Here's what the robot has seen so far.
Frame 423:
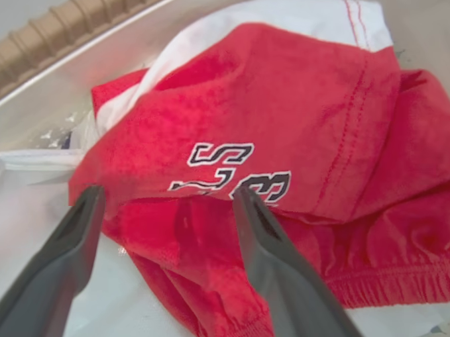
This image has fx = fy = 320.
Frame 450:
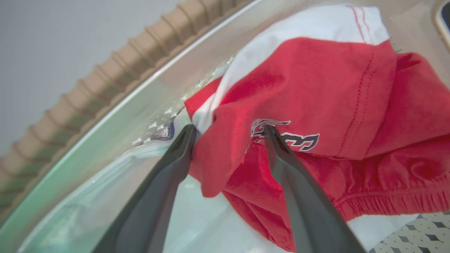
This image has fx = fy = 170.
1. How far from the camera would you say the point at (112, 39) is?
20.9 cm.
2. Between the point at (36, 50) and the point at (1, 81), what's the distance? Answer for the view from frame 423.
1.6 cm.
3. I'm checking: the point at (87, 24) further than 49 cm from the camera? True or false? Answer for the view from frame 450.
False.
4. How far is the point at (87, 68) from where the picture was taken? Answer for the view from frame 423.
12.1 cm.
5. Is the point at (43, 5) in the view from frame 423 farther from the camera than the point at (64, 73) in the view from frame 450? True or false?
True.
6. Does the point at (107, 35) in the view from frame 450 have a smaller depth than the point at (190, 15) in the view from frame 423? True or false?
False.
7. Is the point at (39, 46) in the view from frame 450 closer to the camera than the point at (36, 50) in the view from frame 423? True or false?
False.
